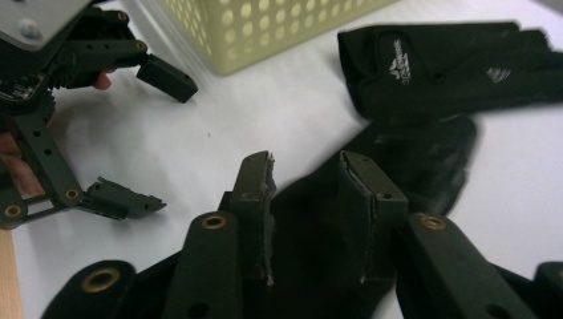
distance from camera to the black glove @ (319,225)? 17.5 centimeters
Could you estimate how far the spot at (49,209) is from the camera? 14.0 centimeters
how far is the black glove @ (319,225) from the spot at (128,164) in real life 14.0 centimeters
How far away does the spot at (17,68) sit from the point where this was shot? 13.4 centimeters
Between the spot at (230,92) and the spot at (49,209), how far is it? 14.6 centimeters
